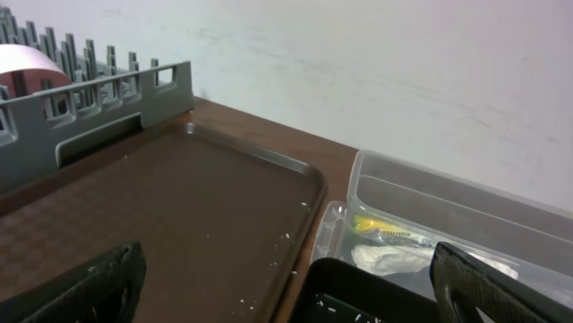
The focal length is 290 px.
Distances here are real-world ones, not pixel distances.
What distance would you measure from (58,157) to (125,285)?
0.368 m

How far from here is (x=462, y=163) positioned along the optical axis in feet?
1.795

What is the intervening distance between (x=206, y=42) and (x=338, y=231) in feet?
1.598

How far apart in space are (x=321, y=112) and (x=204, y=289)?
424 mm

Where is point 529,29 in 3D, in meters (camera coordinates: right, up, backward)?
(0.378, 0.201, -0.443)

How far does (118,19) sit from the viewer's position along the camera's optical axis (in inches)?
26.52

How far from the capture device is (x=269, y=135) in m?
0.579

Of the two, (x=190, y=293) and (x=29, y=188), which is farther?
(x=29, y=188)

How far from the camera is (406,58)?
0.512m

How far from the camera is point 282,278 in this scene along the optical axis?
0.957 feet

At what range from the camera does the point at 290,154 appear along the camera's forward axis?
0.526m

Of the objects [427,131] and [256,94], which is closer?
[427,131]

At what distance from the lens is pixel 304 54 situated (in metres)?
0.566

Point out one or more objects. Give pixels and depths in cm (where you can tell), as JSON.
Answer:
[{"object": "clear tub", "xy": [430, 197]}, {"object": "black tray", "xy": [359, 278], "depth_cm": 27.4}]

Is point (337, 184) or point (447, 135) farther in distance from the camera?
point (447, 135)

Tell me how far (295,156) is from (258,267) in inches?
10.15

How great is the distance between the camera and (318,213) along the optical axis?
0.396 metres

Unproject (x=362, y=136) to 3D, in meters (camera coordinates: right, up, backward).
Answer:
(0.159, 0.048, -0.590)
